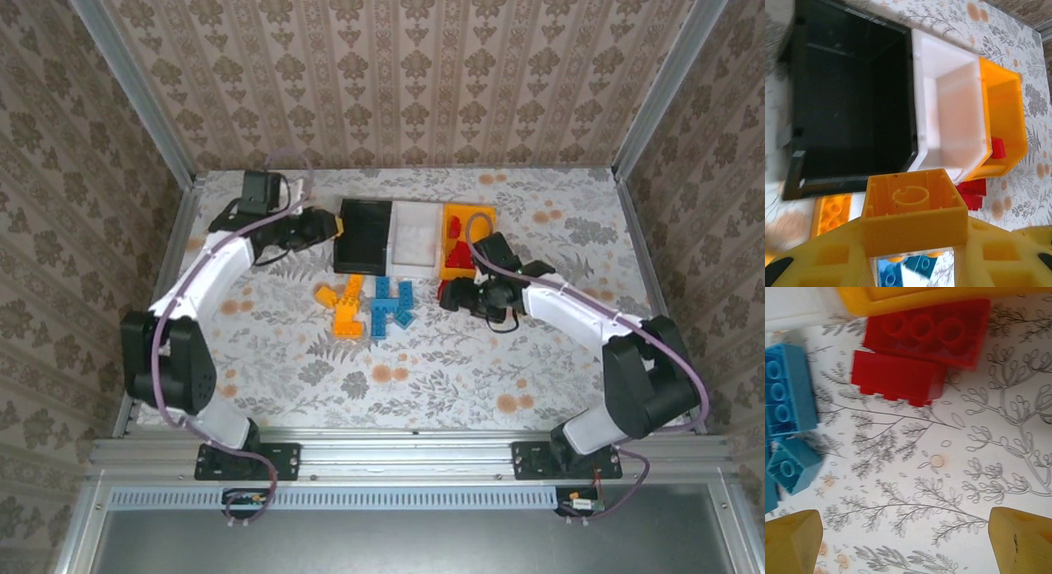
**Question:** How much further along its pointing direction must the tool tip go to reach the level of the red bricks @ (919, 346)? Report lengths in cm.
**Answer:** 6.3 cm.

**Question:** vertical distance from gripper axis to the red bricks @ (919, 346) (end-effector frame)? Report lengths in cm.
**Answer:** Up 6.0 cm.

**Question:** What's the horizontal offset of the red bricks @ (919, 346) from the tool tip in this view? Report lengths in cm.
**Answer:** Right 0.8 cm.

